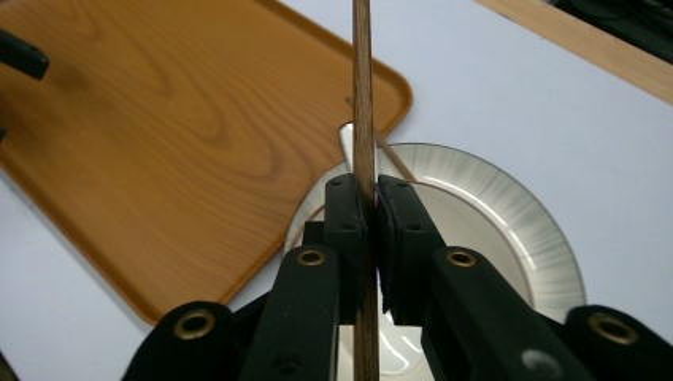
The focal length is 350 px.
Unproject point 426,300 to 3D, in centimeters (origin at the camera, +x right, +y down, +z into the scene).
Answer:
(2.0, 2.5, 7.7)

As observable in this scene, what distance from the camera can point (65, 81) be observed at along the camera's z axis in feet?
0.951

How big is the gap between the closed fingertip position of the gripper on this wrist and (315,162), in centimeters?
15.9

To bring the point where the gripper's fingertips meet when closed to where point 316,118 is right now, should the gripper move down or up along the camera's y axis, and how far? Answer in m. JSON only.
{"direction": "up", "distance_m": 0.066}

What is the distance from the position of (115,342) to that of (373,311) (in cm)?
19.3

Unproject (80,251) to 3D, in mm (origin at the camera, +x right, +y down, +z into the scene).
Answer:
(-163, 39, 218)

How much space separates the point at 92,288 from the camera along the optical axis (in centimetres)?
21.8

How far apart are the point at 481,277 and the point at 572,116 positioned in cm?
31.2

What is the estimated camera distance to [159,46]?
31.4 cm

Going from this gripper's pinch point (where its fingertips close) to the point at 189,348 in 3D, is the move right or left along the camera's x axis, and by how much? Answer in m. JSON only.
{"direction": "left", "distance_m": 0.032}

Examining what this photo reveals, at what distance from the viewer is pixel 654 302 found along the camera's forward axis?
0.232m

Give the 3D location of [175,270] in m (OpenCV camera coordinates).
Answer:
(-0.104, 0.052, 0.224)

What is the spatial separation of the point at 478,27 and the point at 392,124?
6.52 inches

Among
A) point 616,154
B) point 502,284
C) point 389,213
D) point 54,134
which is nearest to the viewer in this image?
point 502,284

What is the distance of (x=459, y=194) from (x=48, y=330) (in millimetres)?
277

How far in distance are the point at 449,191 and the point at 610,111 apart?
0.190m

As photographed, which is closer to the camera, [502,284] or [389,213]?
[502,284]

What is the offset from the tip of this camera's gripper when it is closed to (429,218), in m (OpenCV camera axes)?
(0.013, 0.000, -0.031)

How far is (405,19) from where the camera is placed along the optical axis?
34.9 cm

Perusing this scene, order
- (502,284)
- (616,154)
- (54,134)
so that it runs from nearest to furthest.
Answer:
(502,284) → (54,134) → (616,154)

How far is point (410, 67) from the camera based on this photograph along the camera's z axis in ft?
1.046

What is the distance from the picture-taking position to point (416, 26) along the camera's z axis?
0.346 m

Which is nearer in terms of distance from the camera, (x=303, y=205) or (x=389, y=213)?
(x=389, y=213)

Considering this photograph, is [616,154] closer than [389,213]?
No

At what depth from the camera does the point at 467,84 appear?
0.314 meters

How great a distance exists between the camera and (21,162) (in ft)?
0.830
